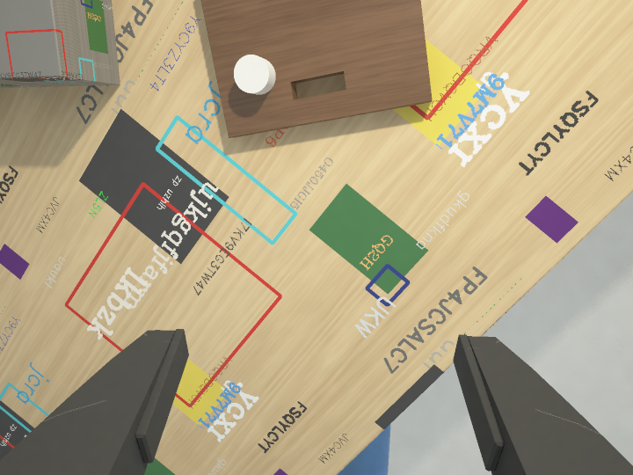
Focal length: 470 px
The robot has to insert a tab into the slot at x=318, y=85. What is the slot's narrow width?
~1.3 cm.
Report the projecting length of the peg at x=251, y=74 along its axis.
~1.8 cm.
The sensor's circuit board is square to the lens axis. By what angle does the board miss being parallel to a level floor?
~17°.
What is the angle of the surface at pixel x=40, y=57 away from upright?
~90°.
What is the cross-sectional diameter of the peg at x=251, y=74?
~2.6 cm.
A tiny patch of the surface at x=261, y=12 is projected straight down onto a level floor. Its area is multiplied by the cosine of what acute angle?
~0°.
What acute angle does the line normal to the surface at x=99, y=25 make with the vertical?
~90°.
